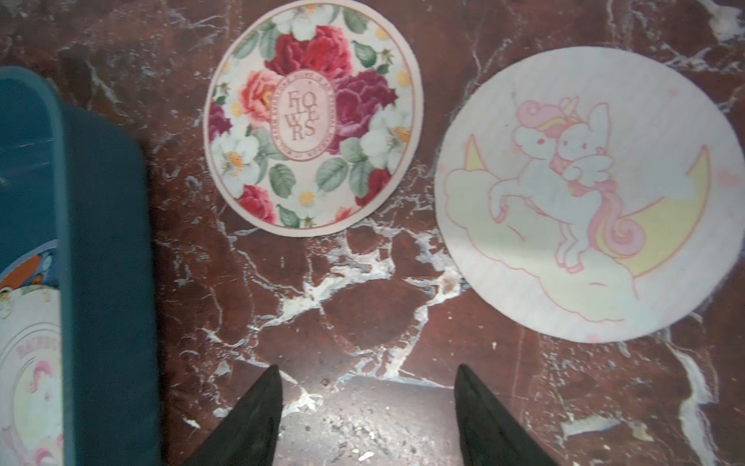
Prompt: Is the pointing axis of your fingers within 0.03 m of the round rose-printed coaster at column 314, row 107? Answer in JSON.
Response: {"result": false}

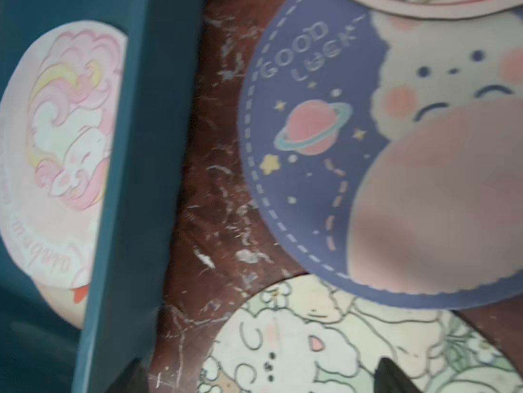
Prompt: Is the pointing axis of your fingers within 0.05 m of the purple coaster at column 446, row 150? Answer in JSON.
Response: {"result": false}

